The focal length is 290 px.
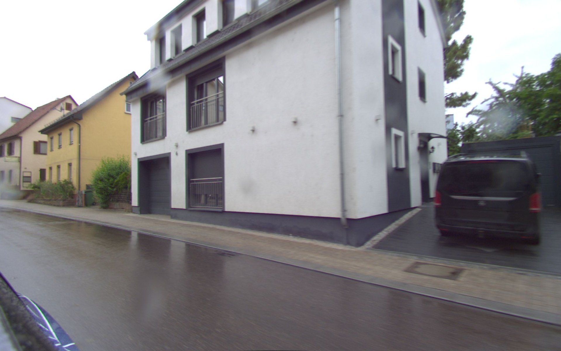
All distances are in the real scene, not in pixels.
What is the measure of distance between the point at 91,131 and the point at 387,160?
67.5ft

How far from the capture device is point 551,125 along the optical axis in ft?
44.7

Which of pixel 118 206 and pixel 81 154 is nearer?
pixel 118 206

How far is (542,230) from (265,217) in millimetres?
6014

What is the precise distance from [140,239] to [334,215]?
2069cm

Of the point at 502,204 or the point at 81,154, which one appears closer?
the point at 502,204

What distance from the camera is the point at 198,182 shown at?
11.0 metres

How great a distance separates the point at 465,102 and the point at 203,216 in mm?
23070

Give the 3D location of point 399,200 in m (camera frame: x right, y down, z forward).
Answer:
(3.59, 0.74, 8.50)

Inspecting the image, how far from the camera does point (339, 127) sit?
6842 millimetres

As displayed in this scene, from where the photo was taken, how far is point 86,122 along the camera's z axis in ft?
66.7

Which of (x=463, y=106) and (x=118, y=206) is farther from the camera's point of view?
(x=463, y=106)

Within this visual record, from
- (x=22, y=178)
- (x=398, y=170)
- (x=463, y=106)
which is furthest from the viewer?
(x=22, y=178)

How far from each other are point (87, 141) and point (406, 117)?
67.4ft

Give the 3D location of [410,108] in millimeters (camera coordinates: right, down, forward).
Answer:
(4535, -2160, 9812)

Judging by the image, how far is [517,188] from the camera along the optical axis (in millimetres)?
5524

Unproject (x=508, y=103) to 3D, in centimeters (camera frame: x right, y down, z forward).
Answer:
(1333, -392, 1673)

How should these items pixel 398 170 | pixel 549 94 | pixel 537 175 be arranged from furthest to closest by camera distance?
pixel 549 94 → pixel 398 170 → pixel 537 175

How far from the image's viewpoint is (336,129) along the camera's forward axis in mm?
6885

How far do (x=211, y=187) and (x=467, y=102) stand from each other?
2294cm

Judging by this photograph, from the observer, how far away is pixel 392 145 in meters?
8.28

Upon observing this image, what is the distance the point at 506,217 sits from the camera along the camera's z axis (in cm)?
569

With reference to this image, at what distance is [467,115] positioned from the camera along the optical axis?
18636 mm
